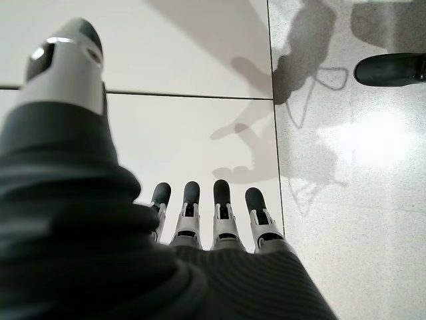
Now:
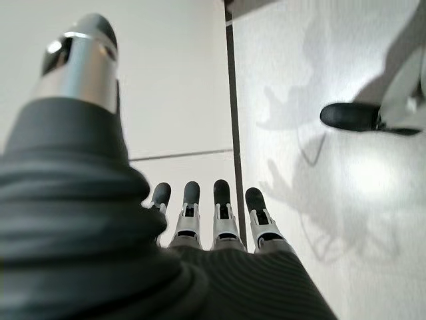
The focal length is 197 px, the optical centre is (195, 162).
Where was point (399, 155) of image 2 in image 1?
out of view
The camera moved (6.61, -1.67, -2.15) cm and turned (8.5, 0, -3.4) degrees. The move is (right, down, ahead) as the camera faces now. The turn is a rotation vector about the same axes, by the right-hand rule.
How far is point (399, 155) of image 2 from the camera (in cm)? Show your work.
Match in image 1: out of view, so can't triangulate
Estimated depth ≈ 43.3 cm
